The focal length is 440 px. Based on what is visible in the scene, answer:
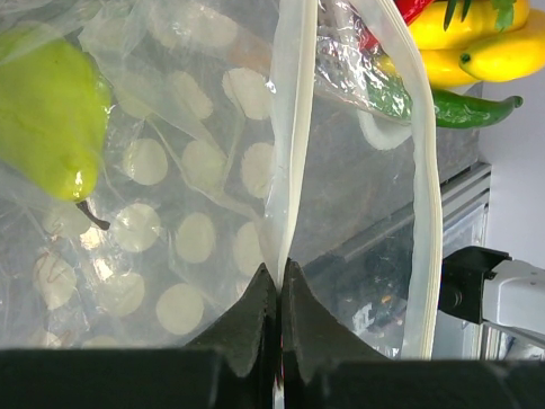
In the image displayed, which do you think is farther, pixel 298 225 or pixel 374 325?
pixel 374 325

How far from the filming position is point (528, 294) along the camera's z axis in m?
0.417

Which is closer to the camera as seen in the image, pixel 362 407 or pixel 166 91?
pixel 362 407

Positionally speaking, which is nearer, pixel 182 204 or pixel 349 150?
pixel 182 204

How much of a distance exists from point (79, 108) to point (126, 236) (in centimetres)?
9.5

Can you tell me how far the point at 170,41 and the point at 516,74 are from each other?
257mm

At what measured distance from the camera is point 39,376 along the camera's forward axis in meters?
0.033

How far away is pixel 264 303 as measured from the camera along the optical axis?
10.8cm

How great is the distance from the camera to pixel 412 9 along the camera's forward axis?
0.304 meters

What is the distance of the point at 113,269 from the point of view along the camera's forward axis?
30.4 cm

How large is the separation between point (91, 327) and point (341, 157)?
299 mm

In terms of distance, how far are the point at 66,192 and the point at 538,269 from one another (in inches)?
17.42

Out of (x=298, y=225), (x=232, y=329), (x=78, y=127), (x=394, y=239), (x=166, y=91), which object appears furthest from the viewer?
(x=394, y=239)

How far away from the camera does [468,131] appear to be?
660mm

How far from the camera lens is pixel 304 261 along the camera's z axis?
0.480m

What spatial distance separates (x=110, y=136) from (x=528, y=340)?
44.3cm

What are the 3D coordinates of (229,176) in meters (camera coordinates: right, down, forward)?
(-0.028, -0.018, 0.293)

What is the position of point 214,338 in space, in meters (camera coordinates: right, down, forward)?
(-0.011, 0.027, 0.087)

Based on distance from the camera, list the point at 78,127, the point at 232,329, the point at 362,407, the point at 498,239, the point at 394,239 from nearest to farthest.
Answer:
the point at 362,407 → the point at 232,329 → the point at 78,127 → the point at 394,239 → the point at 498,239

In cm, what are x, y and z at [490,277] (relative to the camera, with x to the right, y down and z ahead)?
(22.5, 7.5, 44.5)

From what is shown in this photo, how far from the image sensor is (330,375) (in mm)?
33

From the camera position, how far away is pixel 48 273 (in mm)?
289

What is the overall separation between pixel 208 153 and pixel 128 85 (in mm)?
65
